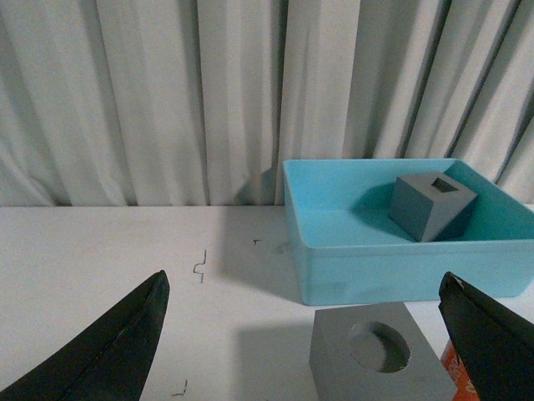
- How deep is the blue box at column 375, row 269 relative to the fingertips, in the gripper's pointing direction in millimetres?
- 221 millimeters
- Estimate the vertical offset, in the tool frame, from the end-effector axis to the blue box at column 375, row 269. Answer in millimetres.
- 189 millimeters down
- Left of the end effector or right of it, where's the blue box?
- right
